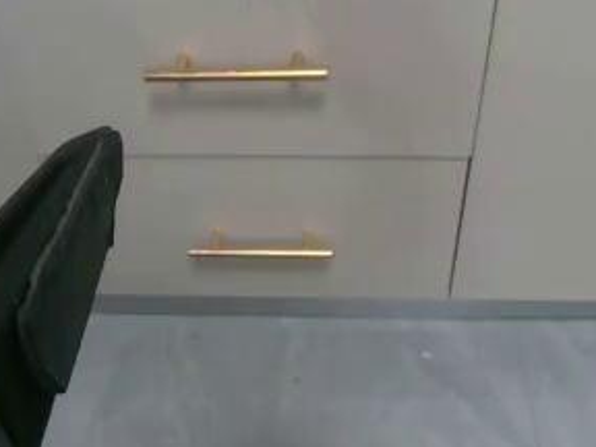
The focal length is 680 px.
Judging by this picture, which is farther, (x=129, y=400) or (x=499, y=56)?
(x=129, y=400)

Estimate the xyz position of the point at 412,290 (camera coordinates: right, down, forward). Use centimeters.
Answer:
(14.0, 8.0, 82.4)

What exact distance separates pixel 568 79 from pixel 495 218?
18.4 centimetres

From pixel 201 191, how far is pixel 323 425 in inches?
11.13

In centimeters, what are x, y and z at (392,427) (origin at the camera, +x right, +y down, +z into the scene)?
(10.1, 21.6, 73.8)

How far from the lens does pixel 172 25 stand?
1.813 feet

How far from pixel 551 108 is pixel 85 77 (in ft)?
1.368

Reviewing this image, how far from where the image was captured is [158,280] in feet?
2.771

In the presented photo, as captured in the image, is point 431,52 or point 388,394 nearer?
point 431,52

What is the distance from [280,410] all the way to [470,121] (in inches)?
14.84

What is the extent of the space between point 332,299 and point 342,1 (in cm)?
41.7

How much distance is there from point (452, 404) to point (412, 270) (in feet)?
0.502

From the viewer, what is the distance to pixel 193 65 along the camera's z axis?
0.583 metres

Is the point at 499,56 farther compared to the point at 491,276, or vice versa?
the point at 491,276

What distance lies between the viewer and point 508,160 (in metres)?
0.646

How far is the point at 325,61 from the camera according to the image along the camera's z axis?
56.9 cm

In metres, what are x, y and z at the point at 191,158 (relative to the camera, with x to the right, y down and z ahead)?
(-0.103, -0.065, 0.666)

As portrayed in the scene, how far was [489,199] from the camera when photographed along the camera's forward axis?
2.252 ft

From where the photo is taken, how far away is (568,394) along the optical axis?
0.746 m

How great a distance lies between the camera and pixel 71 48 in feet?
1.896

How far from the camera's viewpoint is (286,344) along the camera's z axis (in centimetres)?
80.9
